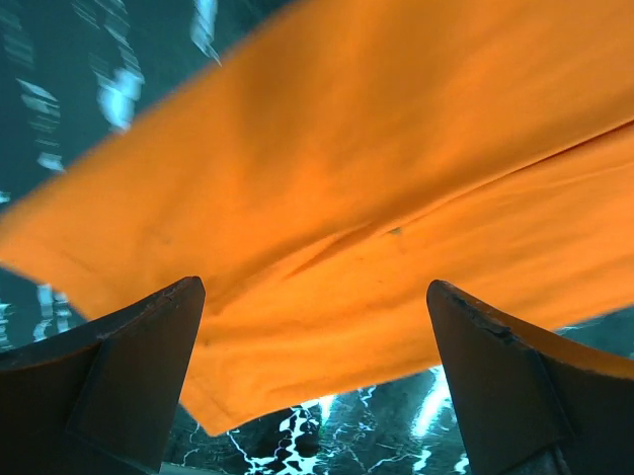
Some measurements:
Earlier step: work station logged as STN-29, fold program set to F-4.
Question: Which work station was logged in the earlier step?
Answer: STN-29

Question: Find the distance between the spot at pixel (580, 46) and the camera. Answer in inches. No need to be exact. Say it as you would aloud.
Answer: six inches

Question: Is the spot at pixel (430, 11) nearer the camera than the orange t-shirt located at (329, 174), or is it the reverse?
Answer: the spot at pixel (430, 11)

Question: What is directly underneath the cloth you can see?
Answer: A dark, shiny, veined surface

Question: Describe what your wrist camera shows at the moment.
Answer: A large piece of orange fabric, possibly a garment, lies across a dark, shiny surface with white marble-like veins. Two dark gripper fingers come in from the lower left and lower right corners, and light reflects off the surface around the cloth.

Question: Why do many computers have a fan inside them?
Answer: A fan moves air over the hot parts to keep them from overheating.

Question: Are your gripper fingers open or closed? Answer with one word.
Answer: Open

